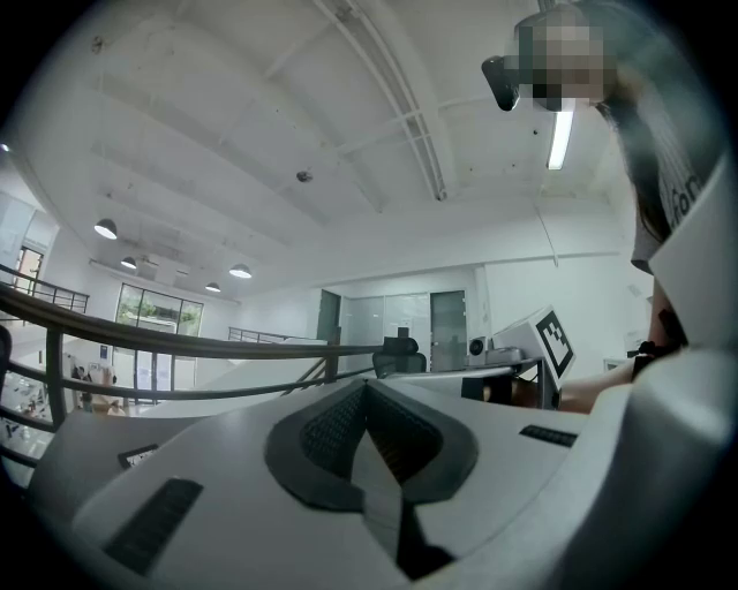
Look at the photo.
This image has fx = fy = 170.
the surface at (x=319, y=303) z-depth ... 4.32m
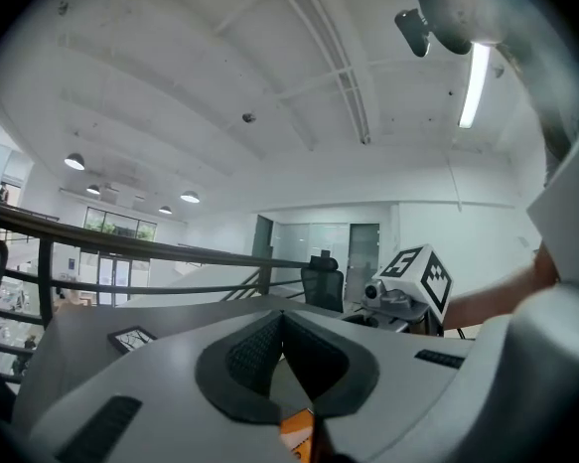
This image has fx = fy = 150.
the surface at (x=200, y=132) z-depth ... 2.78m
